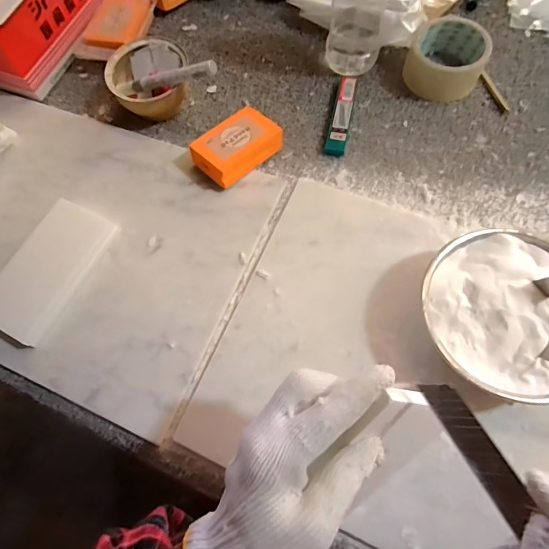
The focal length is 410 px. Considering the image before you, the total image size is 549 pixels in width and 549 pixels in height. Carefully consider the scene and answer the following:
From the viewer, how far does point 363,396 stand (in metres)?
0.232

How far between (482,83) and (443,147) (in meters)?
0.109

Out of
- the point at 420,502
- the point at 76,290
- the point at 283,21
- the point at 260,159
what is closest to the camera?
the point at 420,502

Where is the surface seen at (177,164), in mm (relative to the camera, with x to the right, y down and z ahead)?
(-115, -129, 476)

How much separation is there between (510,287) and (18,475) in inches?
51.52

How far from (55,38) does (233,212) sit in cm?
35.1

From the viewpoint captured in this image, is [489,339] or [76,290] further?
[76,290]

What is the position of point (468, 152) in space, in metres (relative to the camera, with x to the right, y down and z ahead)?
(0.222, -0.141, 0.478)

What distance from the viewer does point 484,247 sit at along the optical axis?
0.372m

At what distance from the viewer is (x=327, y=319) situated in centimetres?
40.1

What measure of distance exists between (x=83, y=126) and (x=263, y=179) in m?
0.239

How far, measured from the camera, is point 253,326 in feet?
1.308

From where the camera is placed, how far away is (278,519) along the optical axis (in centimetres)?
22.0

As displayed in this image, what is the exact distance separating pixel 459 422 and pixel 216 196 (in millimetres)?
337

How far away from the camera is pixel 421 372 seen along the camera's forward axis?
1.239 feet

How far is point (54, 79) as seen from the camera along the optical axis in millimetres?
545

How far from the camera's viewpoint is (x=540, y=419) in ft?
1.179

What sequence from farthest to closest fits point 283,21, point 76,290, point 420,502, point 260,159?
1. point 283,21
2. point 260,159
3. point 76,290
4. point 420,502

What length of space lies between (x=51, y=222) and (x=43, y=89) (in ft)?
0.735

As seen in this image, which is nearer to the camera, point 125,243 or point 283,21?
point 125,243

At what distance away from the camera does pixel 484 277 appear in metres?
0.355

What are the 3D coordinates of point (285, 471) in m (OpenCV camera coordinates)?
(0.006, 0.108, 0.224)

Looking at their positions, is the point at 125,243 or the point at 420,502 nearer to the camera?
the point at 420,502
